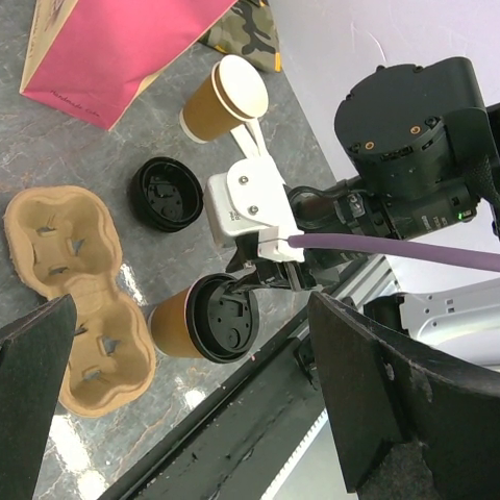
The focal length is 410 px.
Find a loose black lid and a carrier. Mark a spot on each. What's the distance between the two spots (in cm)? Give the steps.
Loose black lid: pixel (166, 193), depth ≈ 50.1 cm
Carrier: pixel (69, 271), depth ≈ 41.3 cm
Offset across the image ≈ 13.0 cm
Depth offset = 50.1 − 41.3 = 8.8 cm
Straight-line distance = √(offset across the image² + depth offset²) = √(13.0² + 8.8²) = 15.7 cm
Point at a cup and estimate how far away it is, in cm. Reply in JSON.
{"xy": [204, 321], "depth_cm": 37.9}
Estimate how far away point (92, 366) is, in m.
0.407
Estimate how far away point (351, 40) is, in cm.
76.4
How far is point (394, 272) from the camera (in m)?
0.886
